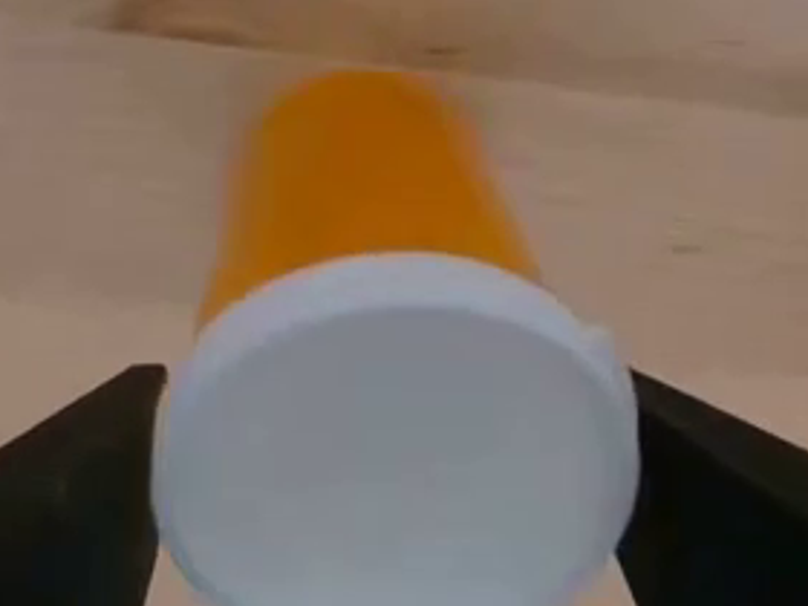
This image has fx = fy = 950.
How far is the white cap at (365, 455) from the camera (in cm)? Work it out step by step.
Physical size ≈ 4.3 cm
Edge pixels: (157, 455), (636, 455)
Apparent size = 636 - 157 = 479 px
Depth = focal length · physical size / apparent size = 950 · 4.3 / 479 = 8.5 cm
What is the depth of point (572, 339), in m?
0.08
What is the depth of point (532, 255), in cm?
14.9
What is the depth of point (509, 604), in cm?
8.9
